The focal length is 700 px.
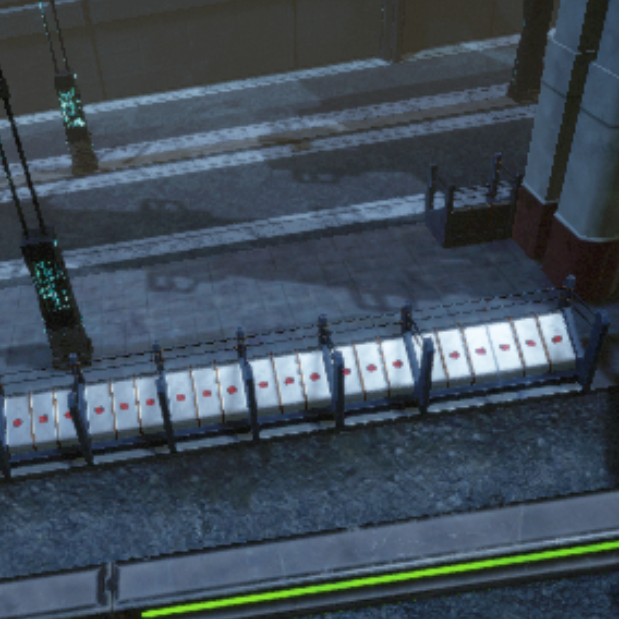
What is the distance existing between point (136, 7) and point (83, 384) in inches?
548

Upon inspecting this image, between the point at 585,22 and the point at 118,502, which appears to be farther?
the point at 585,22

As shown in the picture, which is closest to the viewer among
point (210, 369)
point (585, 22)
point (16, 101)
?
point (210, 369)

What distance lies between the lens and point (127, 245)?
561 inches

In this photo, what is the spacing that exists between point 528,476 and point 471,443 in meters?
0.87

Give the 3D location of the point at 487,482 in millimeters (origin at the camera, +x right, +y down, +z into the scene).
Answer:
(2378, 2454, 10464)

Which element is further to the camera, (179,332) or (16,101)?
(16,101)

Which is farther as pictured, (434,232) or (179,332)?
(434,232)

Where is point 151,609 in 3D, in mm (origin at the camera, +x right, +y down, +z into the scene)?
(-1988, 3718, 8363)

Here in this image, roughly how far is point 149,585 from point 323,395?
3544mm

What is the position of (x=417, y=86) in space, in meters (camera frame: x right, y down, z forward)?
(2.76, -6.16, 20.33)

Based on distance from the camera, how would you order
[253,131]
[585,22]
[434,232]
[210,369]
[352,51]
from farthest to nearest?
[352,51]
[253,131]
[434,232]
[585,22]
[210,369]

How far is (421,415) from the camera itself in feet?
34.0

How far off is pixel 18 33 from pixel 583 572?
18836 mm

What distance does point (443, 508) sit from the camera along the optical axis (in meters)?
10.2

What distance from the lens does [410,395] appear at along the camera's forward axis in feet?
34.2

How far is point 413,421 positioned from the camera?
34.1 ft

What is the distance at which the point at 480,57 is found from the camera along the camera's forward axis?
856 inches

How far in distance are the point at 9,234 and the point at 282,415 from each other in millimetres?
8495

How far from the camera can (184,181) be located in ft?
53.8

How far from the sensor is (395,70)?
2138 centimetres

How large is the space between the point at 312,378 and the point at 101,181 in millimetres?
9207

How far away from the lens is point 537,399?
10.7m
